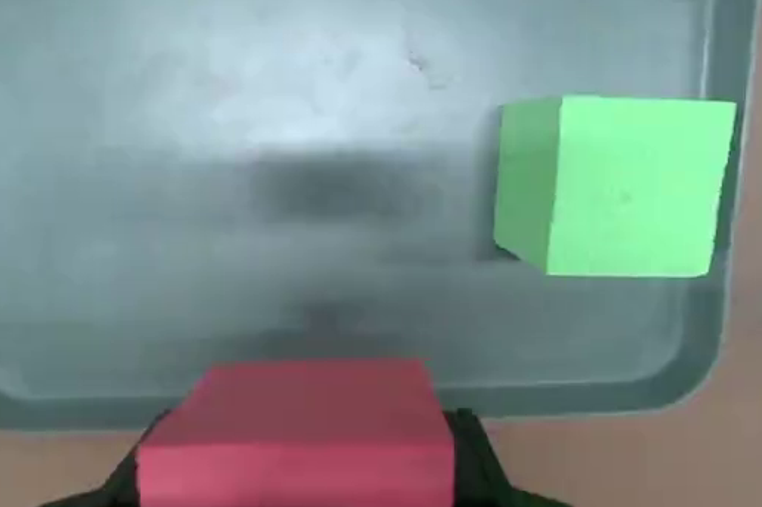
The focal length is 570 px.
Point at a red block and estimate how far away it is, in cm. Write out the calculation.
Location: (305, 472)
Edges: (138, 478), (453, 478)
Span in pixels = 453 - 138 = 315 px
Real span ≈ 5.8 cm
Distance from the camera = focal length * real span / span in pixels = 570 * 5.8 / 315 = 10.5 cm
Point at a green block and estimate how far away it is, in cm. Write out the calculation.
Location: (608, 179)
Edges: (499, 183), (719, 191)
Span in pixels = sqrt((719 - 499)^2 + (191 - 183)^2) = 220 px
Real span ≈ 8.1 cm
Distance from the camera = focal length * real span / span in pixels = 570 * 8.1 / 220 = 21.0 cm
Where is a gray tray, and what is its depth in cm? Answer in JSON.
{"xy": [191, 117], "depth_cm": 24.2}
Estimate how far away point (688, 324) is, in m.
0.272
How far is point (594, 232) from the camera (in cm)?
19.4
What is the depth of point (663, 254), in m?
0.197
